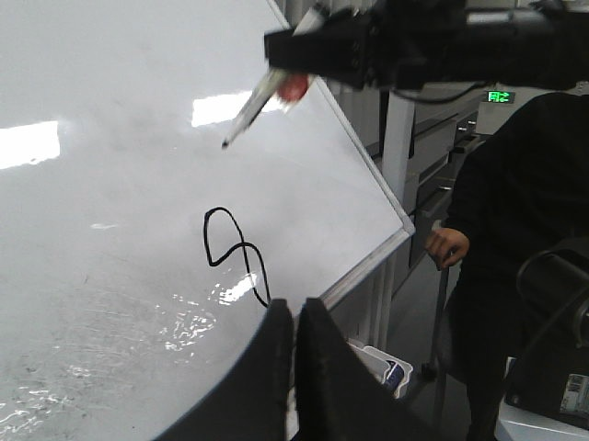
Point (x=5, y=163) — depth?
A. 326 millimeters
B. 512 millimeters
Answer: A.
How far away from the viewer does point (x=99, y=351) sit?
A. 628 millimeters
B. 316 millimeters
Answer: B.
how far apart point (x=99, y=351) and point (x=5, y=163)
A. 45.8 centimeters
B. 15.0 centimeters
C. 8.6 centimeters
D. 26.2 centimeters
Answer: B.
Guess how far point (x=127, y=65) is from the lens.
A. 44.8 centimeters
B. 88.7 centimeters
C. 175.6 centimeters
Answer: A.
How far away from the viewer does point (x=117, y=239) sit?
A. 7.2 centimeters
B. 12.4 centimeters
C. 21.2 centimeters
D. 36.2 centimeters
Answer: D.
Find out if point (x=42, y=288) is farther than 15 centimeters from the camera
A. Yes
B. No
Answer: A.
